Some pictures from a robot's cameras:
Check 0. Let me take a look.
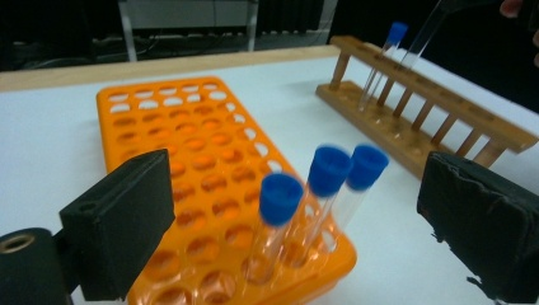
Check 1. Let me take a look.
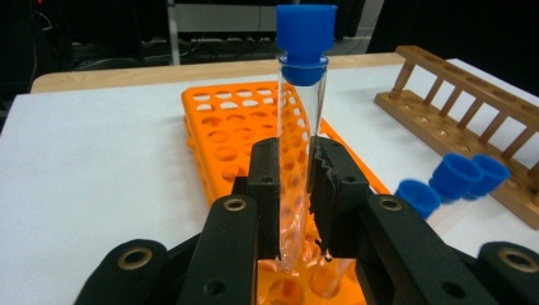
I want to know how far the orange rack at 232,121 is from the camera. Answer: It's about 25.4 centimeters away.
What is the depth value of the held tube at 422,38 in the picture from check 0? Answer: Approximately 27.9 centimeters.
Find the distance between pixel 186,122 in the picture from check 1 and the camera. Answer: Somewhere near 27.7 centimeters.
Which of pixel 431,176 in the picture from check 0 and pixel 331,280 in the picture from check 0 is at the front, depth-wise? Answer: Pixel 431,176 in the picture from check 0.
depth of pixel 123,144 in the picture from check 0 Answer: Somewhere near 21.0 centimeters.
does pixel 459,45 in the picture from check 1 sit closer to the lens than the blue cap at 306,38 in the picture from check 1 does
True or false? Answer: false
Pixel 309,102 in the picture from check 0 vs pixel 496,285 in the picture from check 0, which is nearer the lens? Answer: pixel 496,285 in the picture from check 0
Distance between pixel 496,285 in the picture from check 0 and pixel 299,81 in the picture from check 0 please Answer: ~40.4 centimeters
